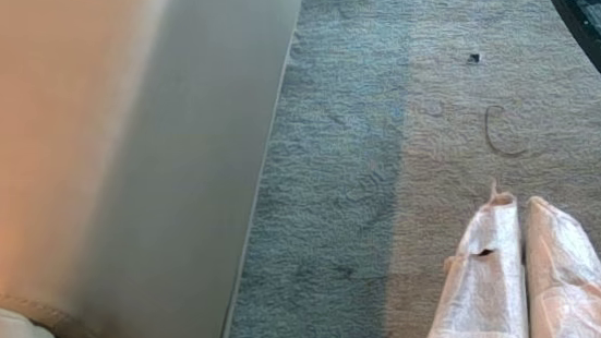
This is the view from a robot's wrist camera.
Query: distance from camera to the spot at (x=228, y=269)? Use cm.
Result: I'd estimate 60.0 cm.
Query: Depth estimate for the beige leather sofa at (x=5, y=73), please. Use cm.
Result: I'd estimate 46.7 cm.
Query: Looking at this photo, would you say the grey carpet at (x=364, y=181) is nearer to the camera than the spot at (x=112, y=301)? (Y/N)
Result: N
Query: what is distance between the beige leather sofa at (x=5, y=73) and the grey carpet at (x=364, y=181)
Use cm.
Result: It comes to 52.4 cm.
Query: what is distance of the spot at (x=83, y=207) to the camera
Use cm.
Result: 41.9 cm.
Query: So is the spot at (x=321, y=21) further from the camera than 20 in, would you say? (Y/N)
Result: Y
